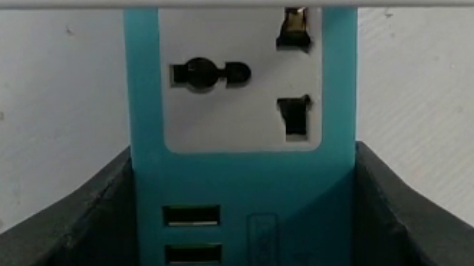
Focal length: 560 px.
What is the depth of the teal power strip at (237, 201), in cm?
12.0
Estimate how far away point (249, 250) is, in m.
0.120
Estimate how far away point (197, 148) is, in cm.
11.6
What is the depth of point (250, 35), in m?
0.112
